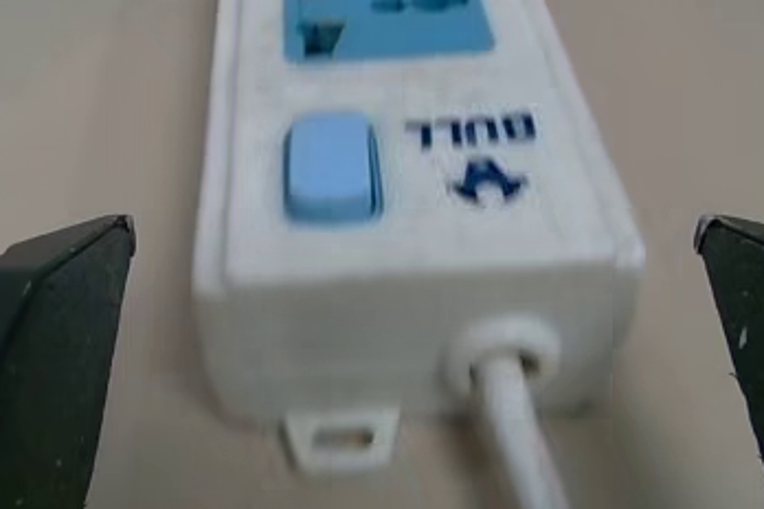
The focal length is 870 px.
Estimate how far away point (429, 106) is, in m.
0.125
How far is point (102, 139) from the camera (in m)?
0.180
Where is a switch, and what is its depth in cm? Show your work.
Position in the image: (332, 172)
Endpoints: (284, 168), (378, 168)
Span in pixels = 378 - 284 = 94 px
Real span ≈ 1.2 cm
Distance from the camera = focal length · real span / span in pixels = 870 · 1.2 / 94 = 11.1 cm
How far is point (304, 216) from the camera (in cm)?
11.0
